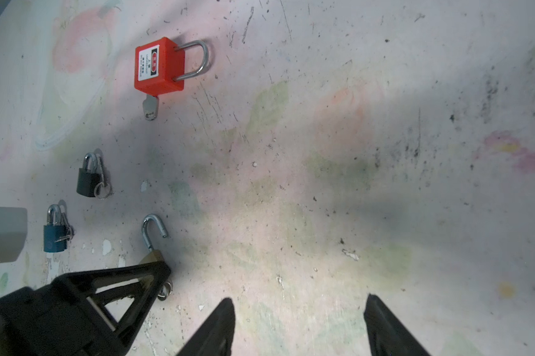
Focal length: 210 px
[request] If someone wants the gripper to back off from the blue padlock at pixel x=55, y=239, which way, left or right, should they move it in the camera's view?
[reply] right
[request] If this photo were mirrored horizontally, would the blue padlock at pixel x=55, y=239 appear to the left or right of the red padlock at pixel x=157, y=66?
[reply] right
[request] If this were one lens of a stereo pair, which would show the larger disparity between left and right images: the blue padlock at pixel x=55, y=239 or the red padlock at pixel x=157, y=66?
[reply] the red padlock
